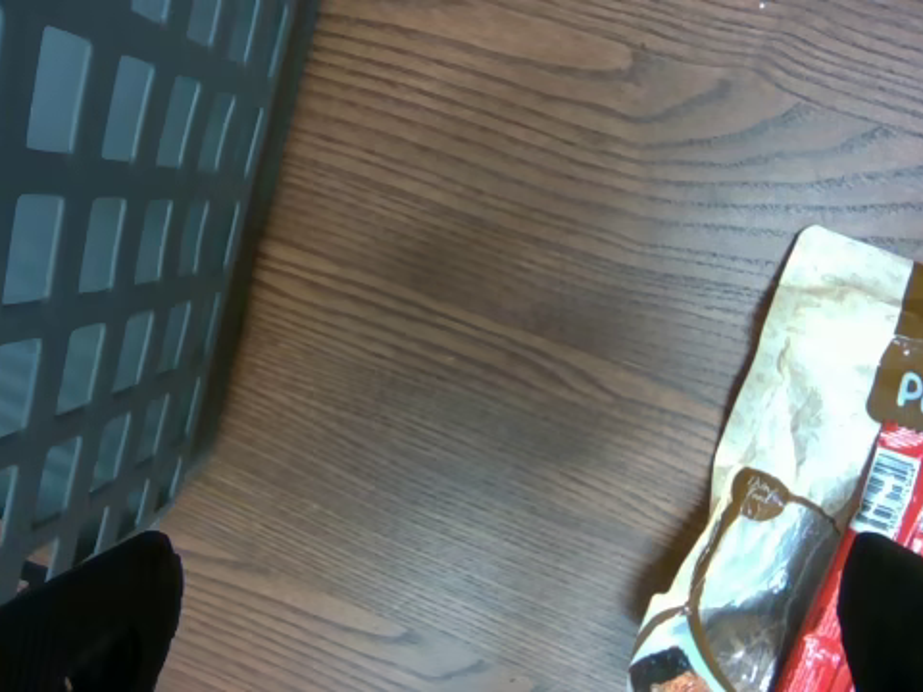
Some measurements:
To reach the grey basket at (81, 112), how far do I go left or right, up or down, forward or back? 93 millimeters to the left, then 59 millimeters up, then 76 millimeters forward
